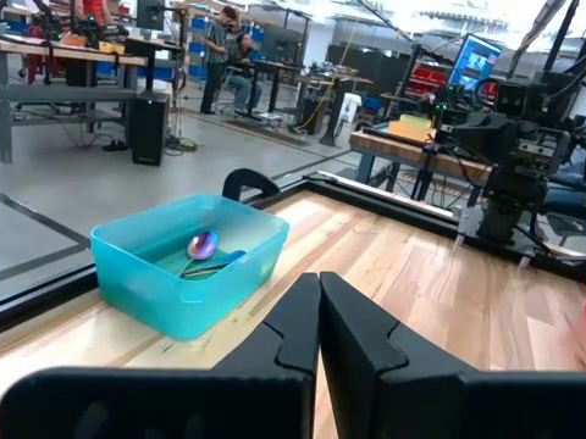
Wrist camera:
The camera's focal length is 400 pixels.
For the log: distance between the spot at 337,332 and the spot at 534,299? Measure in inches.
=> 23.0 inches.
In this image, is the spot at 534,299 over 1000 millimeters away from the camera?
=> No.
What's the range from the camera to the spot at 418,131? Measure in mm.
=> 1920 millimeters.
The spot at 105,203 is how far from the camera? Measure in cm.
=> 268.0 centimeters.
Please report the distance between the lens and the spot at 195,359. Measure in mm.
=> 319 millimeters.
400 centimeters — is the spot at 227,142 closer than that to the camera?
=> No.
